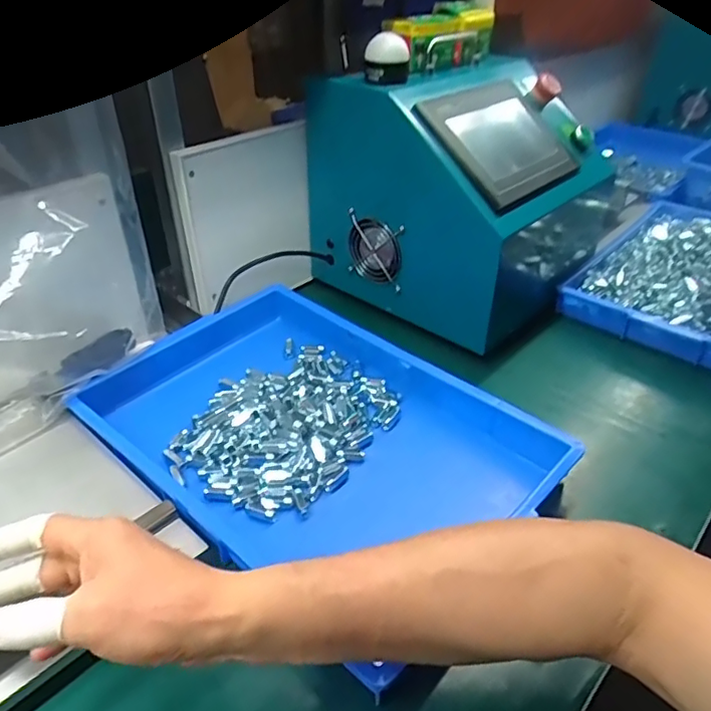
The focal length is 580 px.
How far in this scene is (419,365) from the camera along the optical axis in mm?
622

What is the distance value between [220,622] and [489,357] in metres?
0.47

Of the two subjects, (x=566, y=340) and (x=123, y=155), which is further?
(x=566, y=340)

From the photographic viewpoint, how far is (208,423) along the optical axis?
58.6 centimetres

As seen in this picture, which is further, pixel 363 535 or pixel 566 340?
pixel 566 340

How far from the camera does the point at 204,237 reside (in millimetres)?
687

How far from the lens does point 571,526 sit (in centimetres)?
33.6

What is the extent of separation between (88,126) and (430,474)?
0.47m

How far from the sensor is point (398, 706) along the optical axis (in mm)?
390

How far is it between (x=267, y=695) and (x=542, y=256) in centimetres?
67.9

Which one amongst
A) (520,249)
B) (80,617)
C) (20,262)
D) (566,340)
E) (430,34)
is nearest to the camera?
(80,617)

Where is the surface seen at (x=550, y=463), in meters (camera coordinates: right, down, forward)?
(0.182, 0.101, 0.544)

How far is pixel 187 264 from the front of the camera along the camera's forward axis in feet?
2.30

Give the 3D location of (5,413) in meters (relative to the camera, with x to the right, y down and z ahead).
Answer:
(-0.336, 0.055, 0.559)

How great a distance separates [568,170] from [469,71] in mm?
180

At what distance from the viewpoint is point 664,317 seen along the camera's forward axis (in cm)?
71.3

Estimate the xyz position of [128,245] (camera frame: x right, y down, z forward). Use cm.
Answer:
(-24.6, -11.9, 62.9)

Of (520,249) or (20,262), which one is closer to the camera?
(20,262)

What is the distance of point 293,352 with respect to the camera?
688mm

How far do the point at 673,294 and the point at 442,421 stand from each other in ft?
1.26

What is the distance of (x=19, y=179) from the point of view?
0.51m

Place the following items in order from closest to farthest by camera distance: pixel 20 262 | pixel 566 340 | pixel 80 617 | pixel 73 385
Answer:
pixel 80 617
pixel 20 262
pixel 73 385
pixel 566 340

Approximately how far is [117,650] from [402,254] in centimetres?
52.6
